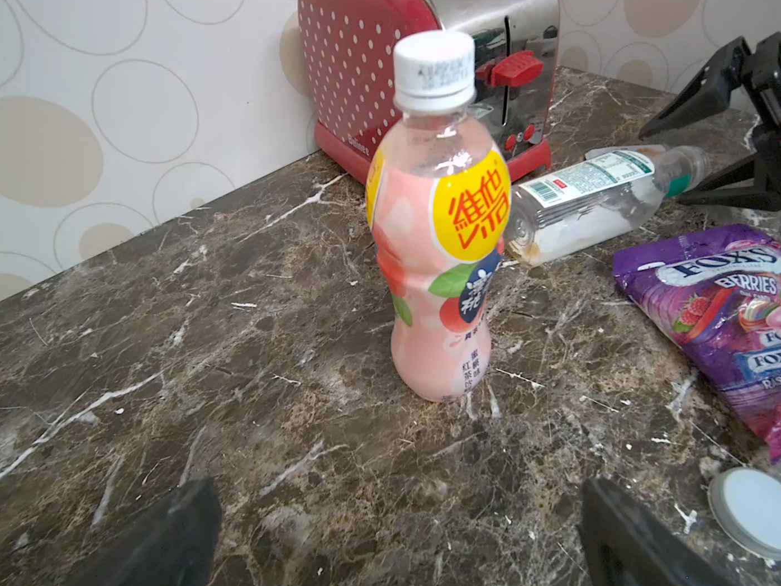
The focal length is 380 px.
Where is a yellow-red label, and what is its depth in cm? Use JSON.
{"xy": [470, 206], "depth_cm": 15.2}
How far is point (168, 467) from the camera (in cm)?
25.8
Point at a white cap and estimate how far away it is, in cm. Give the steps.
Position in the image: (432, 55)
Opposite edges: (433, 30), (434, 113)
Size in the image = √((434 − 433)² + (113 − 30)²) = 83 px
Real size ≈ 3.0 cm
Depth = focal length × real size ÷ size in the image = 380 × 3.0 ÷ 83 = 13.7 cm
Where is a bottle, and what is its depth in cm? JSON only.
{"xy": [440, 174], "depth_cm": 14.8}
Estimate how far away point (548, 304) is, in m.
0.318
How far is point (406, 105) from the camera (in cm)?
14.3
